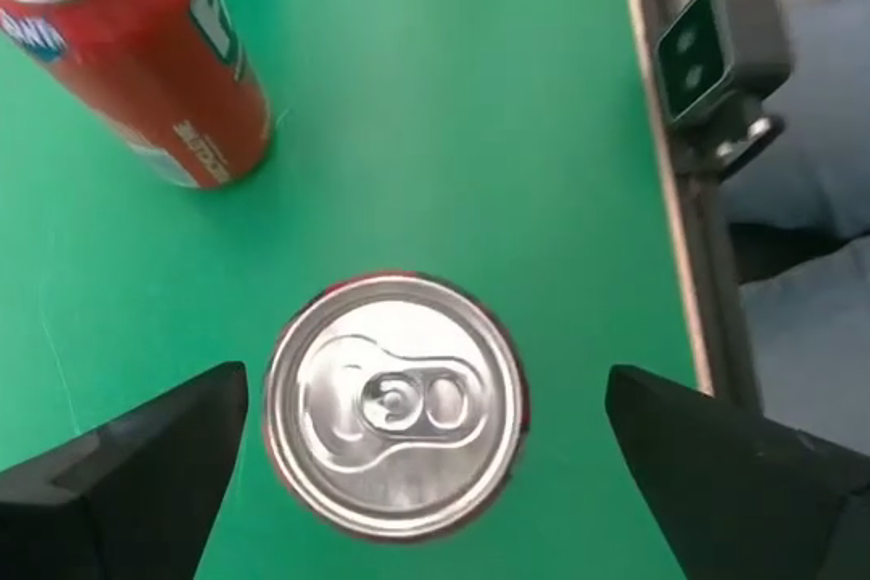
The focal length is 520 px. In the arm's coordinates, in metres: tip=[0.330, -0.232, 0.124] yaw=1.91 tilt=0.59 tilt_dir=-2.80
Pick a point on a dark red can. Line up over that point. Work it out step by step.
Dark red can: at (393, 401)
Where the gripper would land: (430, 385)
Error right in the picture ≈ -0.008 m
Error up in the picture ≈ -0.004 m
Picture right, in the arm's axes = (cos(yaw), sin(yaw)) = (cos(1.91), sin(1.91)) = (-0.333, 0.943)
Picture up, in the arm's axes = (-sin(yaw), cos(yaw)) = (-0.943, -0.333)
Move = error right * picture right + error up * picture up = -0.008 * (-0.333, 0.943) + (-0.004) * (-0.943, -0.333) = (0.006, -0.006) m
Goal = tip + move = (0.330, -0.232) + (0.006, -0.006) = (0.336, -0.238) m
Distance to move = sqrt(0.006^2 + (-0.006)^2) = 0.008 m
Already lined up (within 0.02 m)? 0.008 < 0.02, so yes
